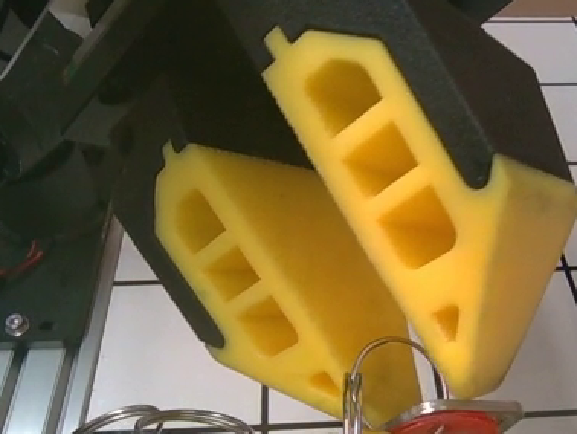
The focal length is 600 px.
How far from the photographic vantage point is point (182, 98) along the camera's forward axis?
116mm

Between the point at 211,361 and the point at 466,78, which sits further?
the point at 211,361

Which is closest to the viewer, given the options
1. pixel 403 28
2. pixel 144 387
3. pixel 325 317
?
pixel 403 28

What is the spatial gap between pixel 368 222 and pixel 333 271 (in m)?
0.028

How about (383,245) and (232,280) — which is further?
(232,280)

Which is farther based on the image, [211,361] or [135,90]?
[211,361]

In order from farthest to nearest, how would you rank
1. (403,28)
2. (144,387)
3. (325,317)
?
1. (144,387)
2. (325,317)
3. (403,28)

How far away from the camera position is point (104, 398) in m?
0.343

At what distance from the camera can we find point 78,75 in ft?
0.415

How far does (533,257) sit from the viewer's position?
0.090 m

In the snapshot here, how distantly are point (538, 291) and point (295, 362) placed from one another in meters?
0.044

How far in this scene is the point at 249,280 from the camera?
0.381 feet

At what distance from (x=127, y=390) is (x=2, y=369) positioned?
0.076 metres

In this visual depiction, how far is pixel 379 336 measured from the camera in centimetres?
11.5

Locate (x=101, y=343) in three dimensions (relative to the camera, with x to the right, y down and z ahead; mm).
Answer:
(-111, 76, 367)

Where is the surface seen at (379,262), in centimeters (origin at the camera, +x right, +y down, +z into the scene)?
(1.4, 0.7, 9.3)

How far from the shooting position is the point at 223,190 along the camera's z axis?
0.356 feet

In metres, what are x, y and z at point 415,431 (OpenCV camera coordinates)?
(0.022, 0.037, 0.100)

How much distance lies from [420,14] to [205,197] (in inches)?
2.05

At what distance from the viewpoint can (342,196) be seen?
94 millimetres

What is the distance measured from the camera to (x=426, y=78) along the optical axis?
0.272 ft

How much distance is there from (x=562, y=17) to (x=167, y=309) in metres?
0.481
